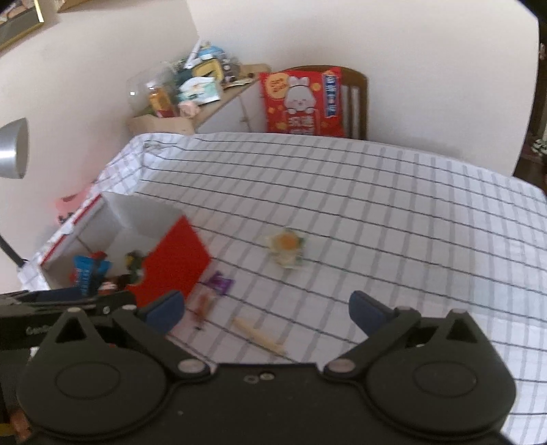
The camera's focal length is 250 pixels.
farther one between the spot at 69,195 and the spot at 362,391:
The spot at 69,195.
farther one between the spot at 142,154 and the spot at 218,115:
The spot at 218,115.
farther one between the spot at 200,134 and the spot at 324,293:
The spot at 200,134.
